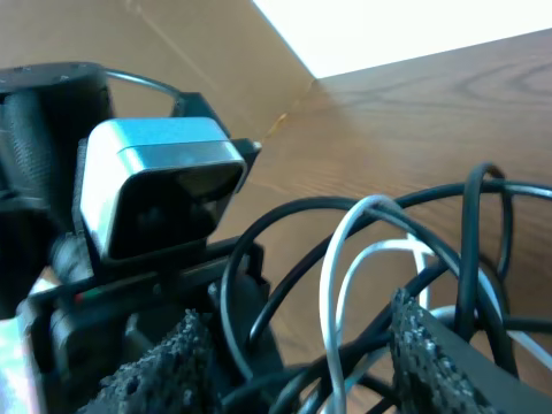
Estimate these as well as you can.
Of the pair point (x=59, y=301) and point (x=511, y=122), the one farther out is point (x=511, y=122).
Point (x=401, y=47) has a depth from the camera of 699 mm.
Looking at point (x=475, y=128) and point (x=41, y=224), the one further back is point (x=475, y=128).
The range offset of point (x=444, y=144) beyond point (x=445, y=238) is 96 mm.
